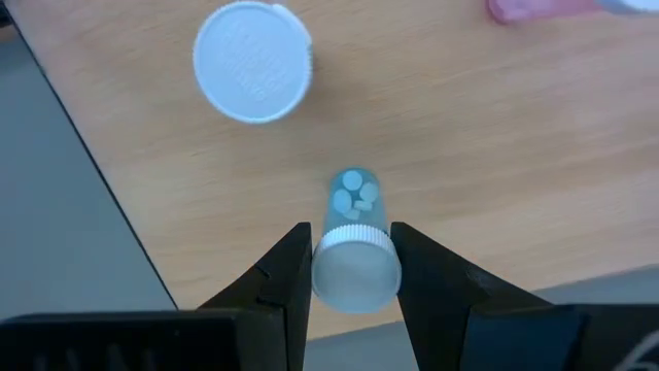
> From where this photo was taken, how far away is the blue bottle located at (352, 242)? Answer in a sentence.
From the lens, the blue bottle located at (352, 242) is about 91 mm away.
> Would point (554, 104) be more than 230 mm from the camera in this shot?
Nope.
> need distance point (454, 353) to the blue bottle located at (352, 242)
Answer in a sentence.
The real-world distance between point (454, 353) and the blue bottle located at (352, 242) is approximately 36 mm.
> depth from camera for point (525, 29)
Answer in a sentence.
The estimated depth of point (525, 29) from the camera is 126 mm.
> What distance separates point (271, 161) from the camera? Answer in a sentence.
Looking through the camera, point (271, 161) is about 154 mm away.
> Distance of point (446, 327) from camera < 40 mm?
Nope.
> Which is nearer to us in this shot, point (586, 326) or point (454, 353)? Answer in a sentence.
Of point (586, 326) and point (454, 353), the shallower in depth is point (586, 326).
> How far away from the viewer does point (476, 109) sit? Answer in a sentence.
The camera is separated from point (476, 109) by 138 mm.
